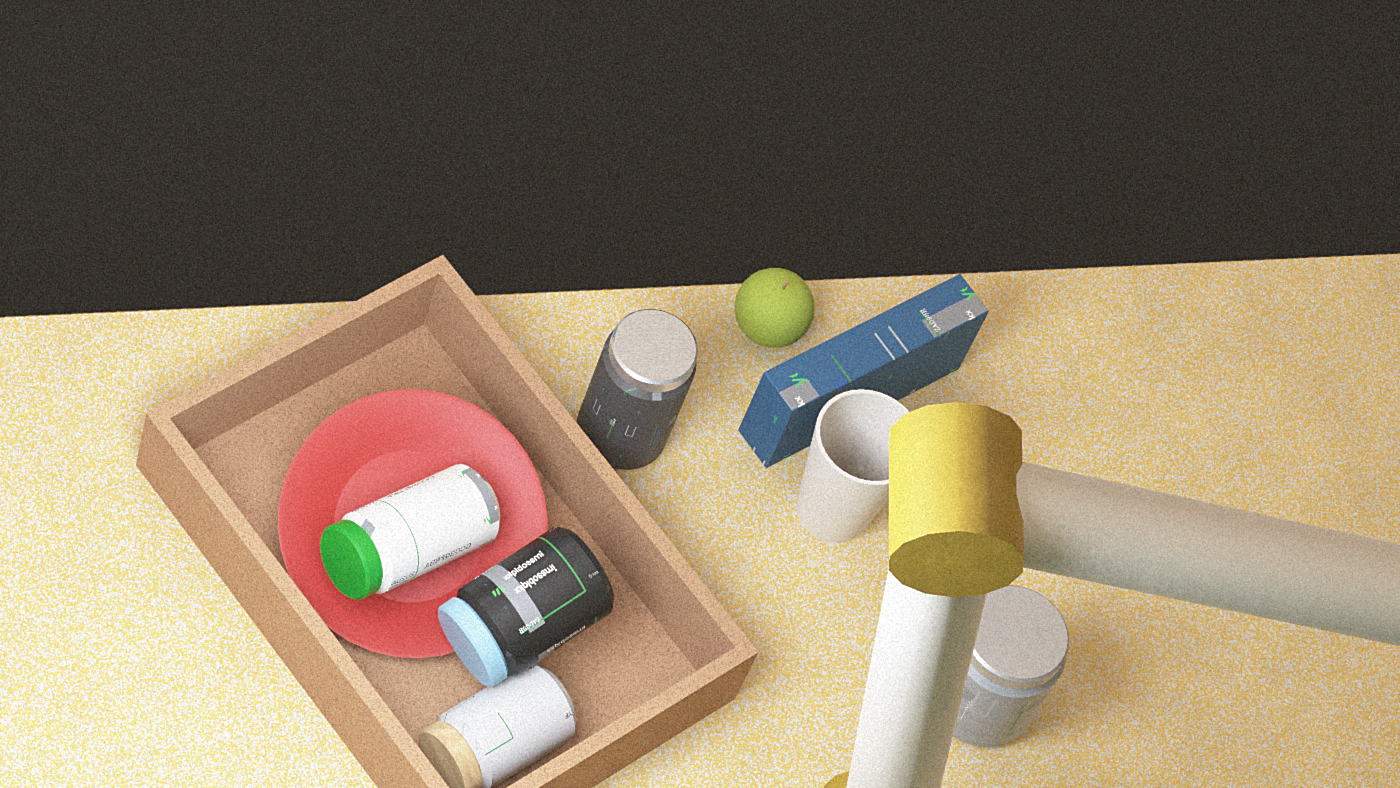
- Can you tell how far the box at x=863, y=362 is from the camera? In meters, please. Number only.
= 3.04
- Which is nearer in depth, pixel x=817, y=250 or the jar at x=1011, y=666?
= jar at x=1011, y=666
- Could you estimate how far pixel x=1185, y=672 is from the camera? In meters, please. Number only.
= 3.07
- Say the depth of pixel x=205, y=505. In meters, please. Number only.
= 2.90
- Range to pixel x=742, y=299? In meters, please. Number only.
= 3.11
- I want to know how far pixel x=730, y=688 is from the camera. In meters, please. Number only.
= 2.95
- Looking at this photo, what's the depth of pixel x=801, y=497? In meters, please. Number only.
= 3.05
